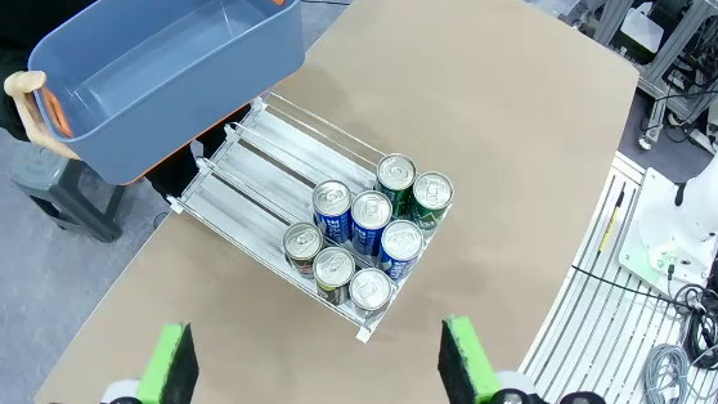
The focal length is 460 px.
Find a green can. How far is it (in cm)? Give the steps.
Pixel: (432, 194)
Opposite edges: (411, 197), (450, 205)
Size in pixels = √((450 - 411)² + (205 - 197)²) = 40 px
Real size ≈ 5.2 cm
Depth = focal length · real size / size in pixels = 460 · 5.2 / 40 = 59.8 cm
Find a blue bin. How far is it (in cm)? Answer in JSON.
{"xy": [201, 34], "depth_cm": 54.7}
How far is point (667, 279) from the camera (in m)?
0.74
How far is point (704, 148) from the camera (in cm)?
161.0
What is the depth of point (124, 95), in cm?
52.1
